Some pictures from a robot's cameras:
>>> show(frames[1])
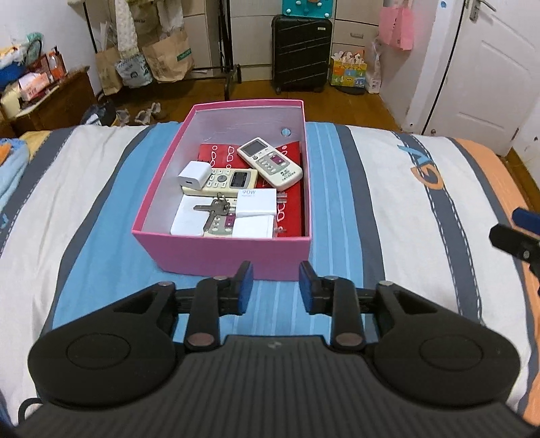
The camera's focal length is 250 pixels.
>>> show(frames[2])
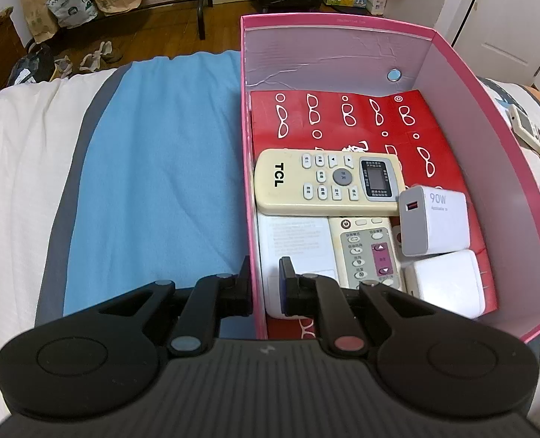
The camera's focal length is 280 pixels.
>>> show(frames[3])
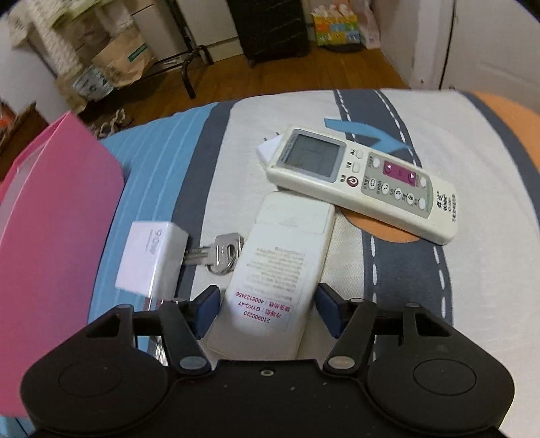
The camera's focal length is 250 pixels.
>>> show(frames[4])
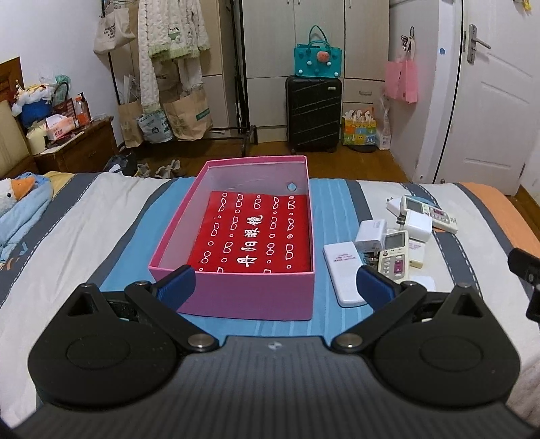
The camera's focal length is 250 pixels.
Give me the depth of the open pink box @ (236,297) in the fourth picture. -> around 306 millimeters
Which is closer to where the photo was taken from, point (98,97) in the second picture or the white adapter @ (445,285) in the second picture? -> the white adapter @ (445,285) in the second picture
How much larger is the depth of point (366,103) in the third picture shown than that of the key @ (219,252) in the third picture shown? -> around 44 millimeters
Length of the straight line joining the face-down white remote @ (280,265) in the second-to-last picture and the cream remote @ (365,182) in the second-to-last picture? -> around 74 millimeters
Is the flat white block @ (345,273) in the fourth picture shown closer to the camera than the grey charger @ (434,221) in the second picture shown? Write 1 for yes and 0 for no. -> 0
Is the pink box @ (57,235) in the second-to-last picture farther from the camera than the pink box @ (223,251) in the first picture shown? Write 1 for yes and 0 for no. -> 0
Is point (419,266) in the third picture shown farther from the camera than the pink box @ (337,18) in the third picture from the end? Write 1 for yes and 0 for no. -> 0
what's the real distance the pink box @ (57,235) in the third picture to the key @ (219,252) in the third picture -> around 151 millimeters
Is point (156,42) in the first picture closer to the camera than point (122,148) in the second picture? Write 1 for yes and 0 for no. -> 0
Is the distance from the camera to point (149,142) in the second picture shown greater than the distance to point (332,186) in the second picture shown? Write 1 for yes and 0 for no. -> 1
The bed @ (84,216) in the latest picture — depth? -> around 561 millimeters
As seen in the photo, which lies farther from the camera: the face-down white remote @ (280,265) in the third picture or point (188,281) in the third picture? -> point (188,281) in the third picture
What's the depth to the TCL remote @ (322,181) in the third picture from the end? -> around 215 millimeters
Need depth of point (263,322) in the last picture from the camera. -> around 343 millimeters
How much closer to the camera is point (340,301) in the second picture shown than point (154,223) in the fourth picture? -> 446 millimeters
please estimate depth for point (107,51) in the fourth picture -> around 1253 millimeters
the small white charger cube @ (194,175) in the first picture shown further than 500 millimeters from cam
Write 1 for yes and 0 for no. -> 0
